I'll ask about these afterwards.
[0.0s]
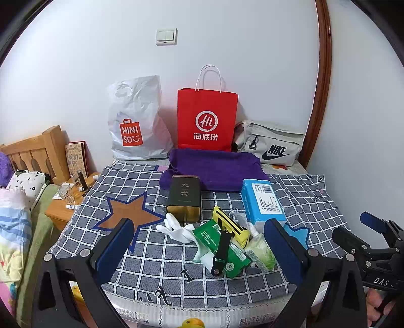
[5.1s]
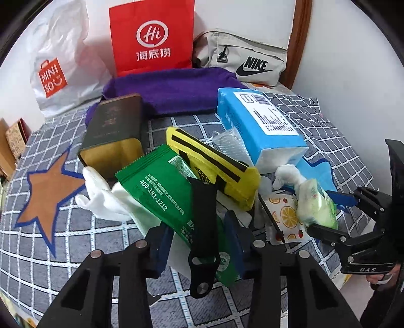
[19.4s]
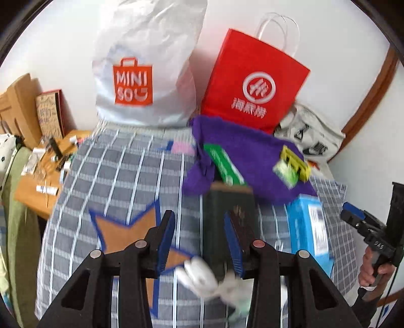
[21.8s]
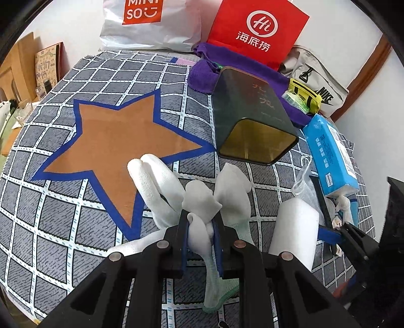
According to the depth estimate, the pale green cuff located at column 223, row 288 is 98mm from the camera.
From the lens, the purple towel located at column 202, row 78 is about 199mm away.
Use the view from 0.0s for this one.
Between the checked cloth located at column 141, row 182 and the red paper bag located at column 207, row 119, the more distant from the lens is the red paper bag.
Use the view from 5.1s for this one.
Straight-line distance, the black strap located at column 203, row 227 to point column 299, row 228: 132mm.
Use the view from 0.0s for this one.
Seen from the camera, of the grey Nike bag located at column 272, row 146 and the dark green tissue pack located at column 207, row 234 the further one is the grey Nike bag.
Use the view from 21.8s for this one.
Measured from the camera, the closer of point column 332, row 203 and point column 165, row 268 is point column 165, row 268.
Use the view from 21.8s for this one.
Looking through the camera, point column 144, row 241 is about 105mm away.
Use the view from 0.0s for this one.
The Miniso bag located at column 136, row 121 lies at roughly 474mm from the camera.
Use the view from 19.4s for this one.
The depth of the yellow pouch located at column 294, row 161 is 363mm.
